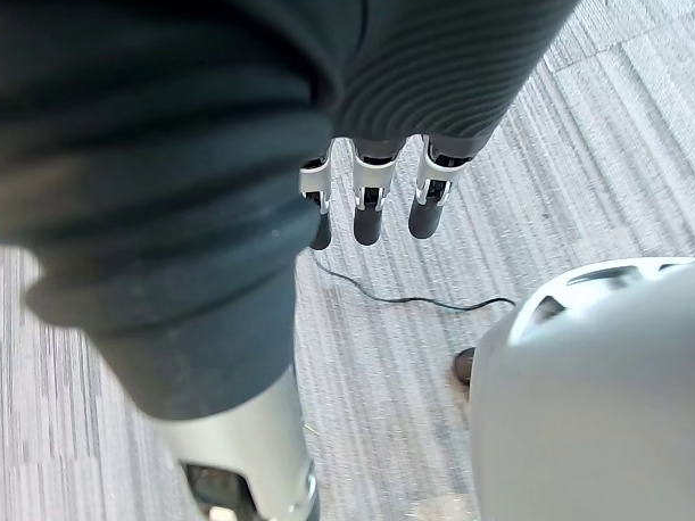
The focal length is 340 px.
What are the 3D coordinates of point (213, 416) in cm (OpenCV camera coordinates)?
(-2.6, 3.0, 6.5)

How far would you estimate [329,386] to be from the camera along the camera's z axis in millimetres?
597

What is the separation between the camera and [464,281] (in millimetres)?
549

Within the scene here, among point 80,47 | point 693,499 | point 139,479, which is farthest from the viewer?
point 139,479

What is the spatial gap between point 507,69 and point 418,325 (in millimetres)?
515

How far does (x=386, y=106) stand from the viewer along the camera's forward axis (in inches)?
3.22

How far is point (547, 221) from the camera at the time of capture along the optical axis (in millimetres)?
521

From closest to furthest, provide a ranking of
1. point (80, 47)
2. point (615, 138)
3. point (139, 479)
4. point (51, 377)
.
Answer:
point (80, 47) → point (615, 138) → point (139, 479) → point (51, 377)

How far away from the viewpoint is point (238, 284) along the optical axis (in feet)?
0.19

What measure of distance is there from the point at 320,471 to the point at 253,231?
2.091 ft

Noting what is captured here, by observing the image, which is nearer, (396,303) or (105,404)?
(396,303)

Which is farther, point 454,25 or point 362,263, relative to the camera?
point 362,263

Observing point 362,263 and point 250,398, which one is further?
point 362,263

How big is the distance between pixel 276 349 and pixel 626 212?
1.938 feet

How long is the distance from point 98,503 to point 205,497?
1.02 meters

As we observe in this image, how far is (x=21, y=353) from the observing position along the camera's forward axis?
969mm

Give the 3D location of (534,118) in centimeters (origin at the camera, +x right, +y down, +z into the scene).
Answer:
(29.7, -22.4, 55.5)

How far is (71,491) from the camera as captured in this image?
31.66 inches

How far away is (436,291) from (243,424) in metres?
0.52

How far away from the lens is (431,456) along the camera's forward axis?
20.48 inches

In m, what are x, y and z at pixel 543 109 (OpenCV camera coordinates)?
(0.310, -0.238, 0.553)

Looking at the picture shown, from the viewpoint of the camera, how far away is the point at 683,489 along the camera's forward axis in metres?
0.12

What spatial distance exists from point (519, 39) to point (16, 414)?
1.38 meters
